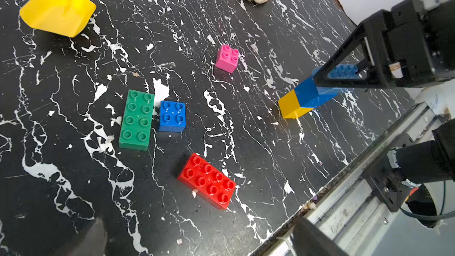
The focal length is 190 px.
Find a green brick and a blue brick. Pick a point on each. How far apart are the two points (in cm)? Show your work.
Green brick: pixel (140, 103), depth ≈ 23.2 cm
Blue brick: pixel (172, 109), depth ≈ 24.2 cm
Difference in the image plane ≈ 3.8 cm
Depth difference = 24.2 - 23.2 = 1.0 cm
Distance = √(difference in the image plane² + depth difference²) = √(3.8² + 1.0²) = 3.9 cm
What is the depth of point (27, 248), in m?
0.166
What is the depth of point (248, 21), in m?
0.402
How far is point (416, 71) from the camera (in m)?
0.158
